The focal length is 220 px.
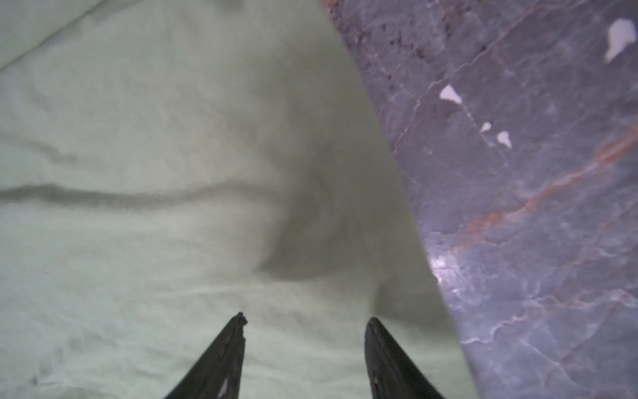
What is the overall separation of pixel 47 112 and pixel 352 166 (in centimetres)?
16.5

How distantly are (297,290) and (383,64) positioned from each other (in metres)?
0.102

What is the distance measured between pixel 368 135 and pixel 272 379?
5.31 inches

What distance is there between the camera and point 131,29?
102 mm

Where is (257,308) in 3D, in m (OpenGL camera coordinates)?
(-0.027, -0.055, -0.121)

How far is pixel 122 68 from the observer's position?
10.6cm

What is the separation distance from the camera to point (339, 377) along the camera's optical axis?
119 millimetres

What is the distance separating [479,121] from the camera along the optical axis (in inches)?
3.28

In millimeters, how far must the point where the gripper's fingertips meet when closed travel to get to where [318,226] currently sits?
40

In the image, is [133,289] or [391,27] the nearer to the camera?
[391,27]

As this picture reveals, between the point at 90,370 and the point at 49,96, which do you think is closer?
the point at 49,96

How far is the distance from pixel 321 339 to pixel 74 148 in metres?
0.165

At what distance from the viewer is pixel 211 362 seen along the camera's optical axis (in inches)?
2.66

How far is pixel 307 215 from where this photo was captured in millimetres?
105

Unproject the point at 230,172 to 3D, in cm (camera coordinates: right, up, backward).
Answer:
(-3.6, 1.2, -10.7)

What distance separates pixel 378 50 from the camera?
86 millimetres

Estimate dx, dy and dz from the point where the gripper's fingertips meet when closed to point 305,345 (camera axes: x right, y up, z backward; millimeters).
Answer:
(0, -23, -25)

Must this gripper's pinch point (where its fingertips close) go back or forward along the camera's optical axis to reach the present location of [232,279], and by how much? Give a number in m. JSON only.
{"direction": "forward", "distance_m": 0.025}

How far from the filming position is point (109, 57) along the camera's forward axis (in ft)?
0.350

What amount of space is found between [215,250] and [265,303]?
0.123 ft

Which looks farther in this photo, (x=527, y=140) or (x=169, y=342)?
(x=169, y=342)

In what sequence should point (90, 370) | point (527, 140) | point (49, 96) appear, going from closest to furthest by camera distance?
1. point (527, 140)
2. point (49, 96)
3. point (90, 370)

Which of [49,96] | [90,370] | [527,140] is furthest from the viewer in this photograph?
[90,370]

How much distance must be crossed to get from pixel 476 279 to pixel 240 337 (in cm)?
10.0

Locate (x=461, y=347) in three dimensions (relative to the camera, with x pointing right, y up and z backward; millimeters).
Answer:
(71, -64, -102)

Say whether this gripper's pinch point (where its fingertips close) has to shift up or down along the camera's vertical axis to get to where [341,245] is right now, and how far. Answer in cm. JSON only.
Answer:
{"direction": "up", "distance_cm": 3.0}

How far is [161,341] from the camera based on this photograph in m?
0.137
